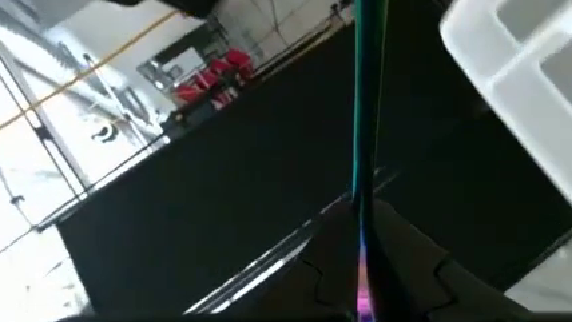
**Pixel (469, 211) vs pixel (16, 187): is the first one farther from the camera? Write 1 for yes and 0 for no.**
0

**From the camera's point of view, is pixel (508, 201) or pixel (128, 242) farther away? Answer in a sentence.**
In terms of distance to the camera, between pixel (128, 242) and pixel (508, 201) the larger belongs to pixel (128, 242).

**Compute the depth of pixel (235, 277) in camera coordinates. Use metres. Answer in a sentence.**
Pixel (235, 277) sits 1.51 m from the camera.

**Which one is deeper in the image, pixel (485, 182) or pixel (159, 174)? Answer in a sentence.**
In this photo, of pixel (159, 174) and pixel (485, 182), the more distant one is pixel (159, 174).

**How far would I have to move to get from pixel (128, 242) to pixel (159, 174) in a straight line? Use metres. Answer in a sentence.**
A straight line from pixel (128, 242) to pixel (159, 174) would be 0.26 m long.

